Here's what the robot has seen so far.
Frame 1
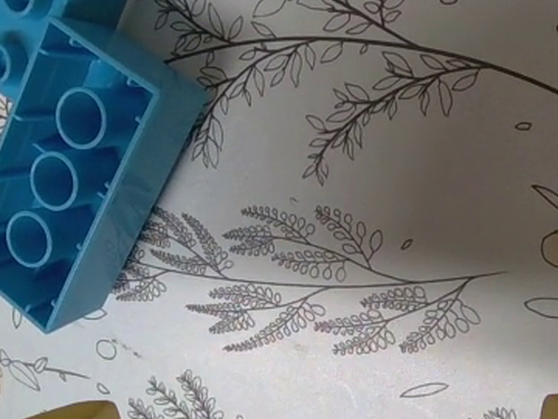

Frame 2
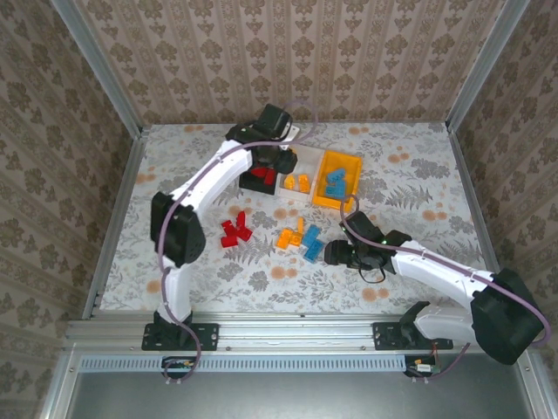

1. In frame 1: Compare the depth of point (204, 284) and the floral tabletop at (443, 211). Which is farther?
point (204, 284)
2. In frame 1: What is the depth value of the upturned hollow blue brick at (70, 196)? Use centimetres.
about 14.0 centimetres
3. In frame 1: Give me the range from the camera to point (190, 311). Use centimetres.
about 15.4 centimetres
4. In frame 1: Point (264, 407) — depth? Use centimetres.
about 15.0 centimetres
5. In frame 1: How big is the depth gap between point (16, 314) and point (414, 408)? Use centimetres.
about 4.3 centimetres
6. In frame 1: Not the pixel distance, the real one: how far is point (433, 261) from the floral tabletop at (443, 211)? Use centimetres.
about 1.1 centimetres
